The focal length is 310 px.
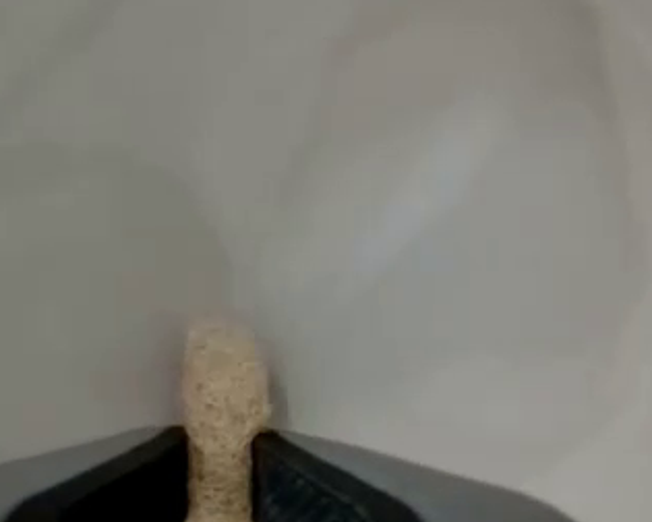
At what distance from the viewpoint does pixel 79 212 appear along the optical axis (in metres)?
0.097

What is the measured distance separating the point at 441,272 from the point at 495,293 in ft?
0.102

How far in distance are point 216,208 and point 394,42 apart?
4.60 inches

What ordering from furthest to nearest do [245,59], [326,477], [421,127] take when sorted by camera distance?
[421,127] > [245,59] > [326,477]

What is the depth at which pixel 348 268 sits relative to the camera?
0.441 ft

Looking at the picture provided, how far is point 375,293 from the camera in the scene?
5.39 inches

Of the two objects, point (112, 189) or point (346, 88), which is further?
point (346, 88)

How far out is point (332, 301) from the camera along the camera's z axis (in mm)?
133

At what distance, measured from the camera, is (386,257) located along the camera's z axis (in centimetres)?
13.8

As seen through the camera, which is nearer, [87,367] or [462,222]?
[87,367]

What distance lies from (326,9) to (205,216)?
115mm

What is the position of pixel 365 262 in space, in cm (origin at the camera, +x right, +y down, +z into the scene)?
(1.7, 0.0, 13.6)

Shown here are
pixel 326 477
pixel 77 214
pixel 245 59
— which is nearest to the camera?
pixel 326 477

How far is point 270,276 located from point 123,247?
0.203 ft

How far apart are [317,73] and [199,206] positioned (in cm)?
7.8

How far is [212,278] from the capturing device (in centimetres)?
12.0

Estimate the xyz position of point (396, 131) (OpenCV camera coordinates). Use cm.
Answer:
(3.3, -5.7, 13.9)

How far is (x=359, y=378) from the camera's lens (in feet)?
0.443

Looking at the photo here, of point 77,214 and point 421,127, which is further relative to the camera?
point 421,127

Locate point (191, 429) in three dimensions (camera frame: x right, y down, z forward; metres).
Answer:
(-0.042, 0.057, 0.088)

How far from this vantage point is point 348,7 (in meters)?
0.134

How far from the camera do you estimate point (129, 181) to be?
0.104 meters
